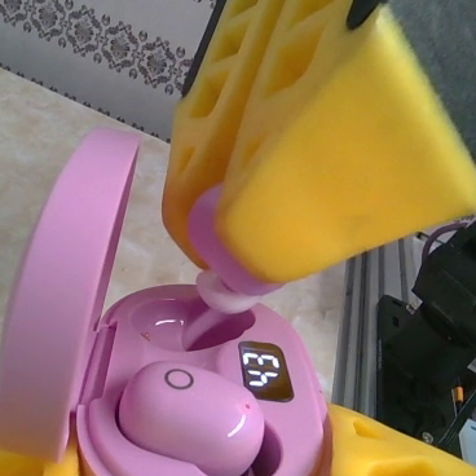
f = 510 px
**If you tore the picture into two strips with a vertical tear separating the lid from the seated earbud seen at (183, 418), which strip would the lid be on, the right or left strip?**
left

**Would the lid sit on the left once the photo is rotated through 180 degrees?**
no

